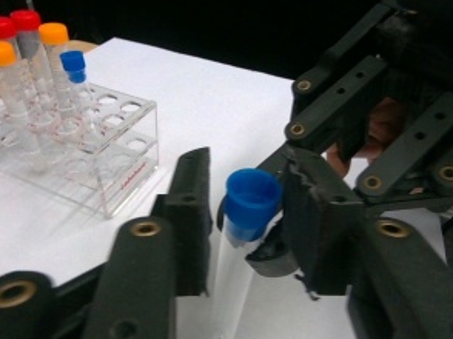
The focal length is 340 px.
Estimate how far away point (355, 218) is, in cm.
6.8
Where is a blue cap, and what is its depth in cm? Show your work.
Pixel: (251, 201)
Edges: (251, 168), (251, 241)
Size in the image = 241 - 168 = 73 px
True size: about 2.3 cm
Depth = focal length * true size / size in the image = 340 * 2.3 / 73 = 10.7 cm
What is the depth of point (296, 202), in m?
0.08
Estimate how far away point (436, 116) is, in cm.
11.4
